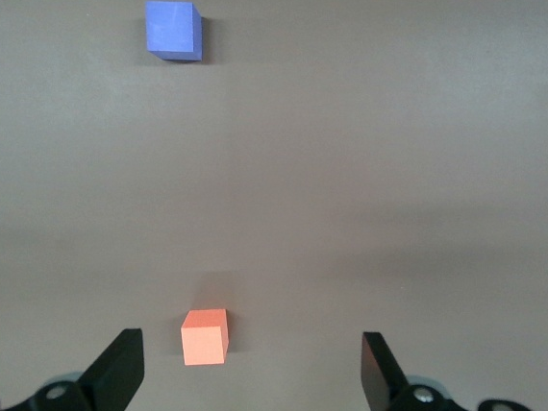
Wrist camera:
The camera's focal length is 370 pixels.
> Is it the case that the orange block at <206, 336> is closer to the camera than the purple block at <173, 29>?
No
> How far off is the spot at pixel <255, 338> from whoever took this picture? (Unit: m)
0.63
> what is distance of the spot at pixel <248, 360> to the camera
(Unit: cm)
63
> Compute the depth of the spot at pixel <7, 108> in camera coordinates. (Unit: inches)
22
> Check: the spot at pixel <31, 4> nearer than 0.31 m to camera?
No
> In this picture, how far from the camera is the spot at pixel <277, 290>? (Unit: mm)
609
